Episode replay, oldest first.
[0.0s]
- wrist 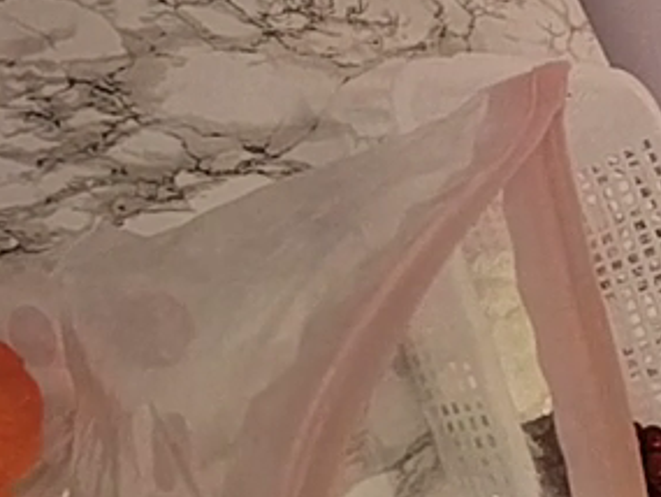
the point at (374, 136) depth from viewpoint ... 20 in
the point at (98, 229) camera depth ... 15 in
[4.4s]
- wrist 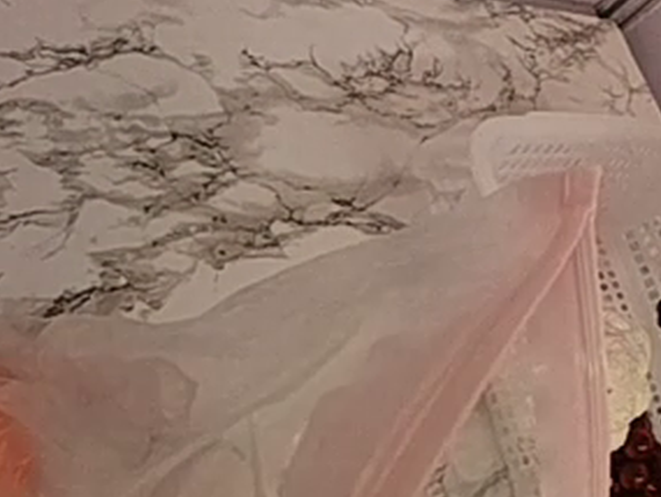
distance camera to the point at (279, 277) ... 17 in
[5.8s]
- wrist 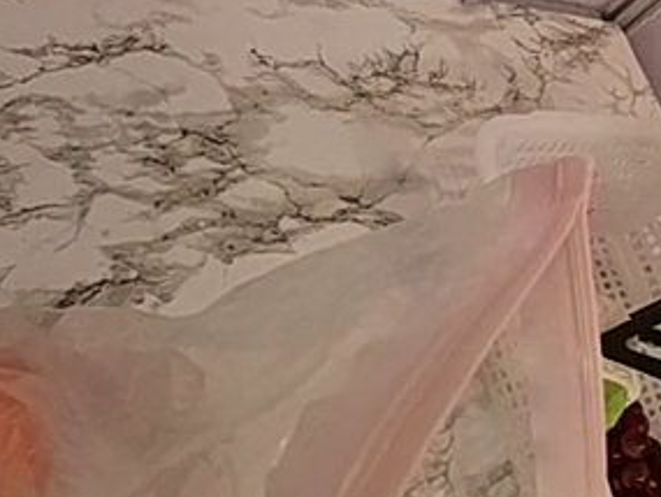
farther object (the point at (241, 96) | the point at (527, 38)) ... the point at (527, 38)
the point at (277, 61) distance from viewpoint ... 21 in
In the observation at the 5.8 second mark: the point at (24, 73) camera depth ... 17 in
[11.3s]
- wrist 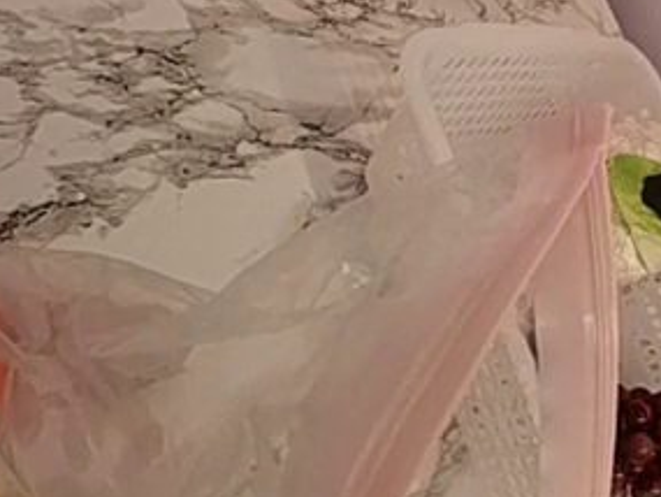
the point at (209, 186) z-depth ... 17 in
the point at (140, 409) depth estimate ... 14 in
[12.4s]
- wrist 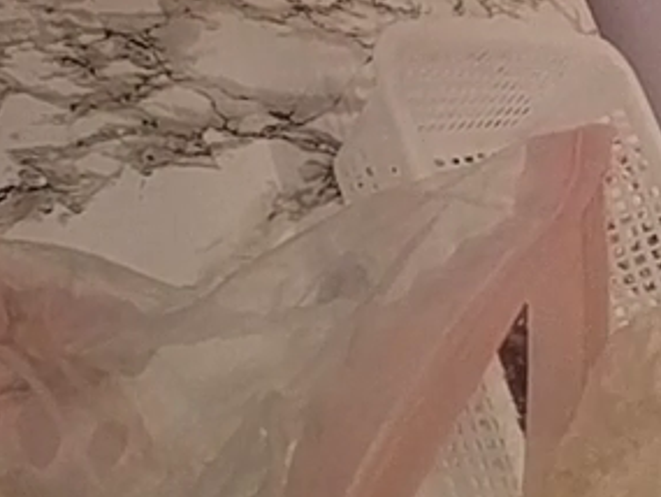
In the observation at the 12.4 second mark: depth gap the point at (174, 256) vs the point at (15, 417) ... 3 in
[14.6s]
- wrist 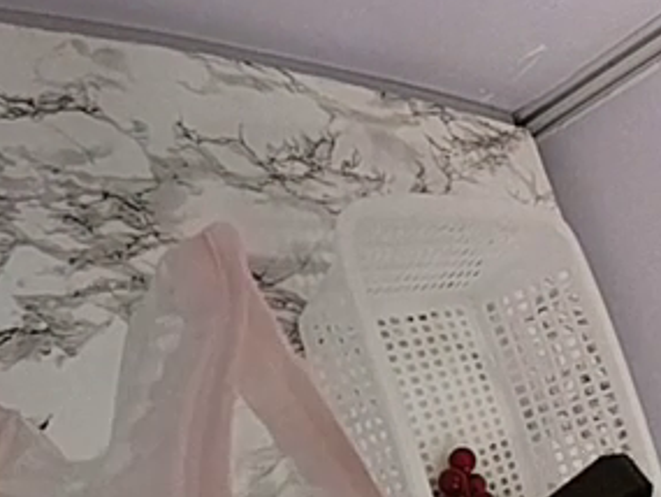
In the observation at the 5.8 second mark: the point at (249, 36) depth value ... 21 in
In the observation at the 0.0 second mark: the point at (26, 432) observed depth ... 11 in
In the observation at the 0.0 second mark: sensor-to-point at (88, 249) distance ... 15 in
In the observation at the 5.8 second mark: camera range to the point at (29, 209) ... 16 in
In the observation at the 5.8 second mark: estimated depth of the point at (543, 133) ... 19 in
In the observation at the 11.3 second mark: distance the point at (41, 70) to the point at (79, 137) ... 2 in
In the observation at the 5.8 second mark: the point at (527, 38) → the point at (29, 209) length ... 19 in
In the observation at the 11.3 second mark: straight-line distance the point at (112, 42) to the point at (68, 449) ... 9 in
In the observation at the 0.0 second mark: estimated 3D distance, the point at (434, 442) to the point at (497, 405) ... 4 in
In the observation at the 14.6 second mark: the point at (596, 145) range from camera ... 33 in
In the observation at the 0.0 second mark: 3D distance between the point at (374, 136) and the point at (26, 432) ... 12 in
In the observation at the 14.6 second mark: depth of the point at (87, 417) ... 16 in
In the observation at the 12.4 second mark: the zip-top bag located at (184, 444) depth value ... 14 in
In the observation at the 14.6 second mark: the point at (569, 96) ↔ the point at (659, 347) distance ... 12 in
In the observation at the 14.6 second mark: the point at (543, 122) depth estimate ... 35 in
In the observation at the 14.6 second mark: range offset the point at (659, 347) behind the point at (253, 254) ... 9 in
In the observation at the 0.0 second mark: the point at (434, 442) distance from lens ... 18 in
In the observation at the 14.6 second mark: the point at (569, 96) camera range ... 34 in
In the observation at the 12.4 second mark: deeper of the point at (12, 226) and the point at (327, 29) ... the point at (327, 29)
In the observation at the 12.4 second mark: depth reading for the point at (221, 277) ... 16 in
